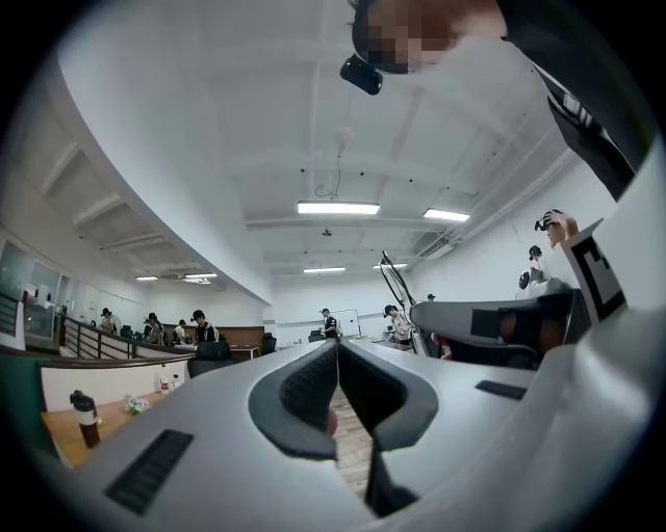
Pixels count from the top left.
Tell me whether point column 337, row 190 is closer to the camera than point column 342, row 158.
no

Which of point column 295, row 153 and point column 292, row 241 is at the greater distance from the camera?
point column 292, row 241

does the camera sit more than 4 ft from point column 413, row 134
yes

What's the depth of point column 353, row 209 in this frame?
7.0 ft

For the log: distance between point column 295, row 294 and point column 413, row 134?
17.3 ft

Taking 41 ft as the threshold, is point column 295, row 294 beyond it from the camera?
no

